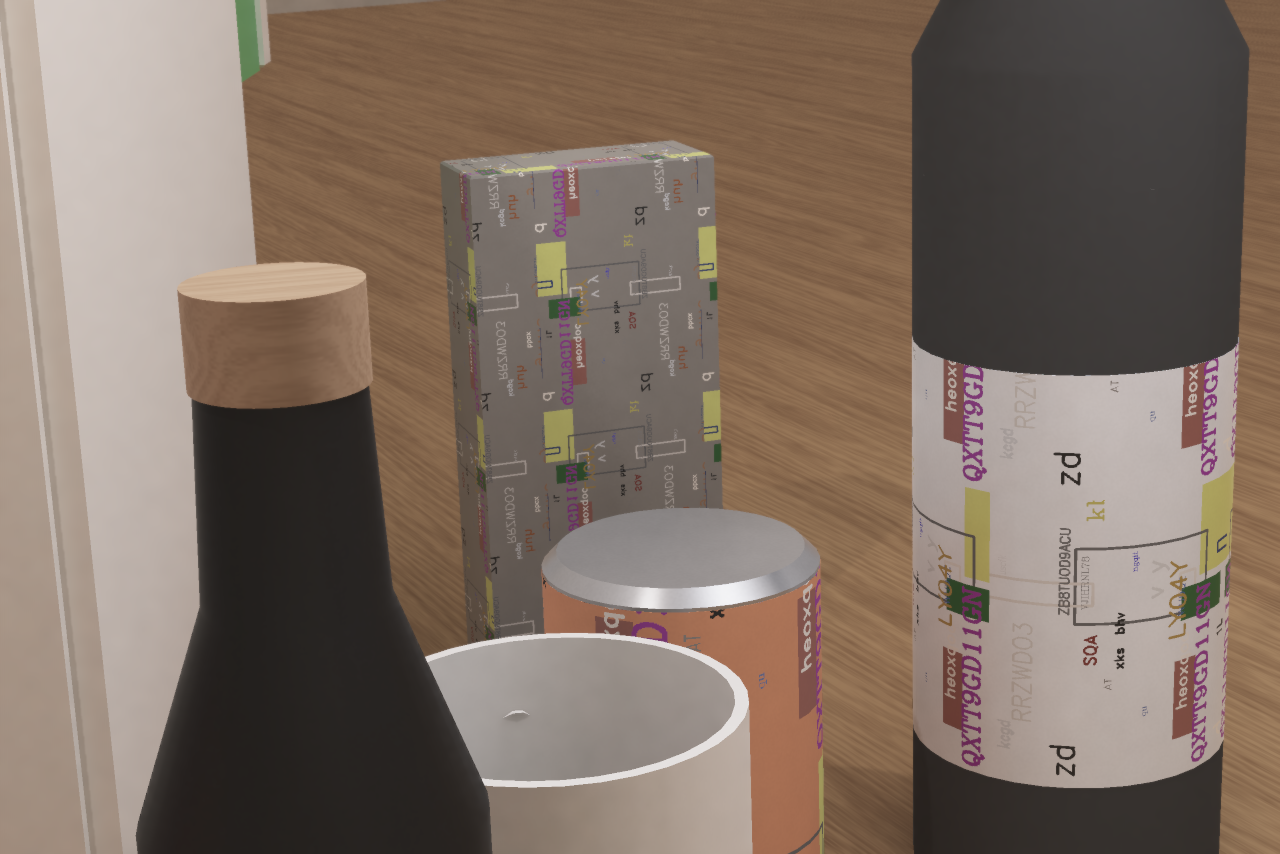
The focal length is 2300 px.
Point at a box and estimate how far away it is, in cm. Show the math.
Location: (576, 354)
Opposite edges: (454, 398), (719, 383)
Size in pixels = sqrt((719 - 454)^2 + (398 - 383)^2) = 265 px
True size ≈ 9.1 cm
Depth = focal length * true size / size in pixels = 2300 * 9.1 / 265 = 79.0 cm
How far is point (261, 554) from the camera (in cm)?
36.6
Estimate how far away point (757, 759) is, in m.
0.592
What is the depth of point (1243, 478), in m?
1.014
